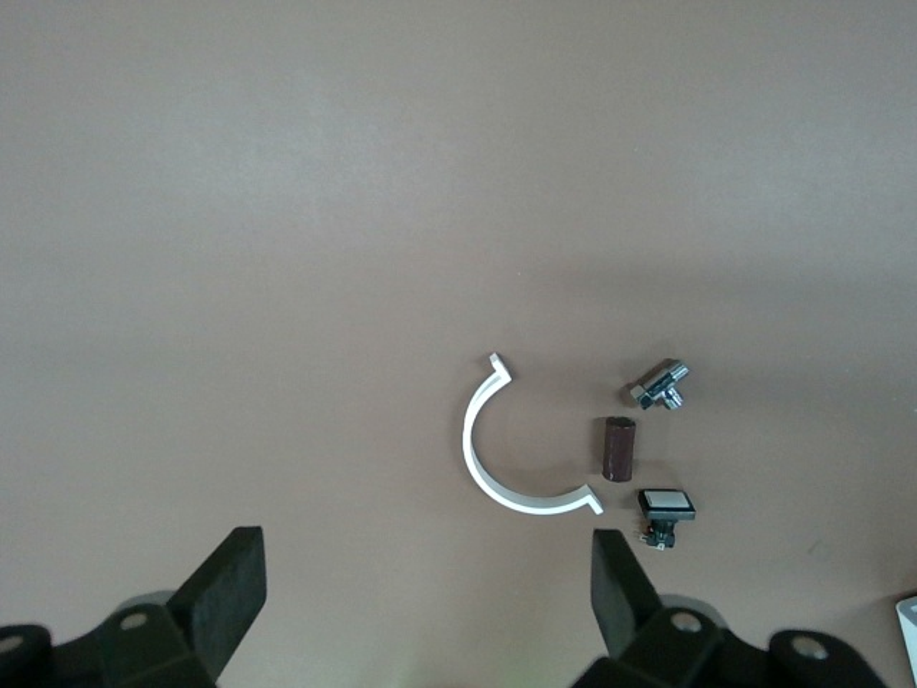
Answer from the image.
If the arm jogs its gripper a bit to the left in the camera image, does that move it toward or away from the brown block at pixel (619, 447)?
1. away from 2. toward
1
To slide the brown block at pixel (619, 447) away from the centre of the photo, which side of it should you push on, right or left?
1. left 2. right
1
